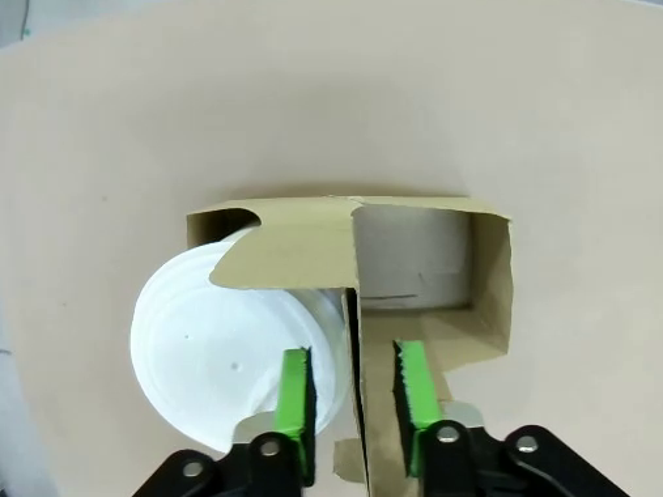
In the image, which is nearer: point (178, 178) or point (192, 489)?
point (192, 489)

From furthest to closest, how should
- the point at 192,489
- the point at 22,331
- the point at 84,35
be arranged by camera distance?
1. the point at 22,331
2. the point at 84,35
3. the point at 192,489

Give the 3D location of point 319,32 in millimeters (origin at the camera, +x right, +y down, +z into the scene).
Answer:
(-8, -159, 323)

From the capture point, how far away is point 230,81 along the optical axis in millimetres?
330

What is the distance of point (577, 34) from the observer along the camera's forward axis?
31.5cm

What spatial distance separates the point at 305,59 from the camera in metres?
0.327

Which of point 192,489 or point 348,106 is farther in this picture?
point 348,106

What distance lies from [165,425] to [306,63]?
0.317 m

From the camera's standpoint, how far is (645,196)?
1.090ft

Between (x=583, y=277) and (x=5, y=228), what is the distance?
1.622ft

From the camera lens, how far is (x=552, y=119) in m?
0.327

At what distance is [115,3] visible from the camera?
1.173m

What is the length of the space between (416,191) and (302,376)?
0.228 m

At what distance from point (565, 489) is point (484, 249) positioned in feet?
0.837

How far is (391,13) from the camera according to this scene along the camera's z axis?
319 mm

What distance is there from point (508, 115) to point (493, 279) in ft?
0.403

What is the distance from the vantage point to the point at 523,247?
342 millimetres

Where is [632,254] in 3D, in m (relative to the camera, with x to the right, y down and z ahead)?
(0.250, 0.003, 0.340)

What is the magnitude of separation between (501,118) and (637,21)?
16.5 centimetres

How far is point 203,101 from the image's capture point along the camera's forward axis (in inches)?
13.11

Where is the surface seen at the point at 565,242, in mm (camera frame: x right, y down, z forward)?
(183, -6, 341)

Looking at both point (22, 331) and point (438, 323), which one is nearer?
point (438, 323)

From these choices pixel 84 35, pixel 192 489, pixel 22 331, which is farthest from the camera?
pixel 22 331
